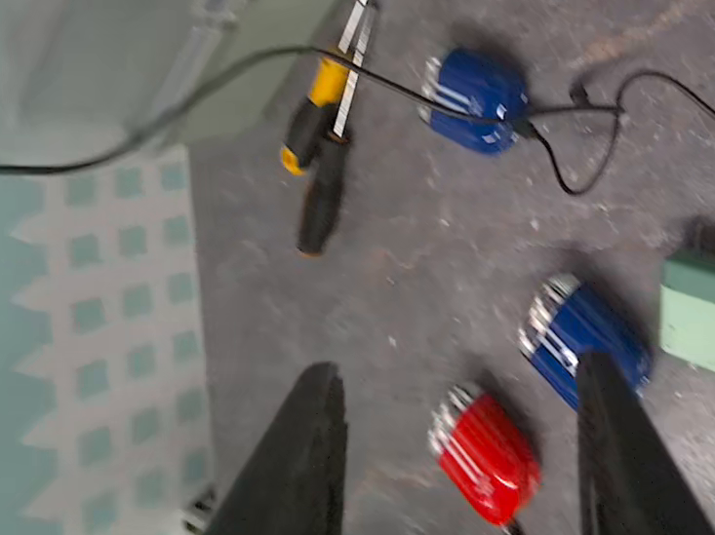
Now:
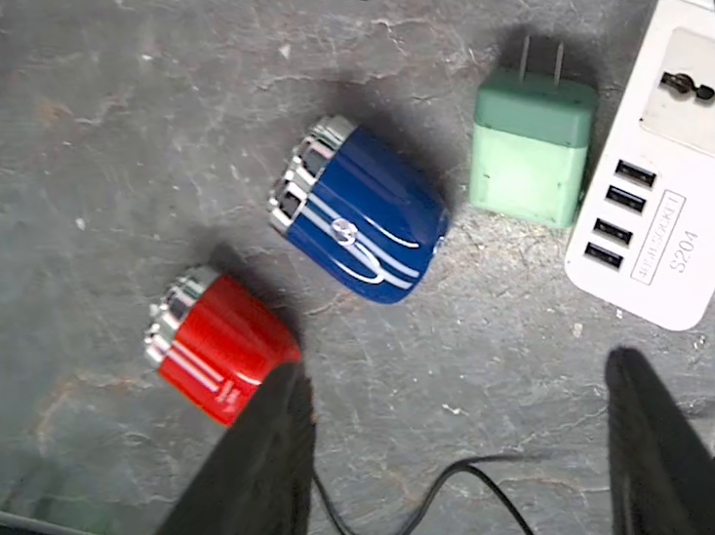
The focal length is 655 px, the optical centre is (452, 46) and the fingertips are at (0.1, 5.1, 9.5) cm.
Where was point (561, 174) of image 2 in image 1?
out of view
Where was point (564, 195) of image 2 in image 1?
out of view
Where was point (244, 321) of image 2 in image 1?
[500, 432]
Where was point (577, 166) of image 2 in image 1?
out of view
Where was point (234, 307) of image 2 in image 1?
[493, 420]
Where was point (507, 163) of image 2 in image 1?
[686, 318]
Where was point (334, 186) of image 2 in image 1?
[563, 326]
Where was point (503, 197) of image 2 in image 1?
[684, 345]
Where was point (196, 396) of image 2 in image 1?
[465, 488]
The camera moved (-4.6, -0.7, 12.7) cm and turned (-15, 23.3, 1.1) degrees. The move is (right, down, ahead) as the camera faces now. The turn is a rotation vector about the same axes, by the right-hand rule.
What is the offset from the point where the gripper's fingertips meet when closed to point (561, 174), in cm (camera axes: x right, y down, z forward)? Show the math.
Match in image 1: out of view, so can't triangulate
Estimated depth ≈ 23.0 cm
Right of the camera ≈ 3.8 cm
Down from the camera ≈ 4.2 cm
Offset = (right, down, depth) − fingertips = (3.8, 4.2, 23.0) − (0.1, 5.1, 9.5) = (3.7, -0.9, 13.5) cm
Between the fingers? no
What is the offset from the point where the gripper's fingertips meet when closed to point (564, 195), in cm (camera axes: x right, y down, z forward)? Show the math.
Match in image 1: out of view, so can't triangulate
Estimated depth ≈ 23.2 cm
Right of the camera ≈ 4.0 cm
Down from the camera ≈ 4.9 cm
Offset = (right, down, depth) − fingertips = (4.0, 4.9, 23.2) − (0.1, 5.1, 9.5) = (3.9, -0.2, 13.7) cm
Between the fingers? no
